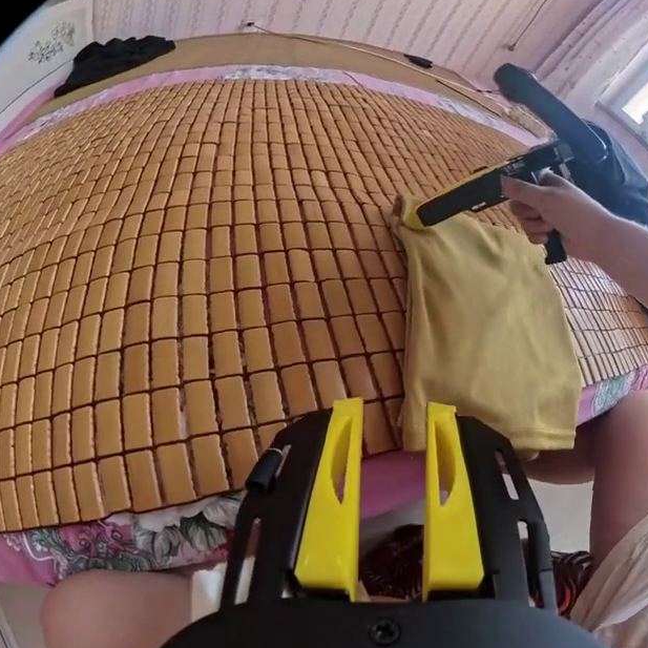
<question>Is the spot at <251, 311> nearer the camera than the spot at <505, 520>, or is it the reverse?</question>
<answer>spot at <505, 520></answer>
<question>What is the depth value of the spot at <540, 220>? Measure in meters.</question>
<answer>0.244</answer>
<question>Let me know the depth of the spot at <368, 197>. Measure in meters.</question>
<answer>0.365</answer>
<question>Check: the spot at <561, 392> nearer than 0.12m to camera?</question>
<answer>no</answer>
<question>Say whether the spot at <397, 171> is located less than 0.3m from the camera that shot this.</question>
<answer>no</answer>
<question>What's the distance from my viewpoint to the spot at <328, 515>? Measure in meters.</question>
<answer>0.066</answer>
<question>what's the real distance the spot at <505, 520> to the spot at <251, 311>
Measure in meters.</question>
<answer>0.229</answer>
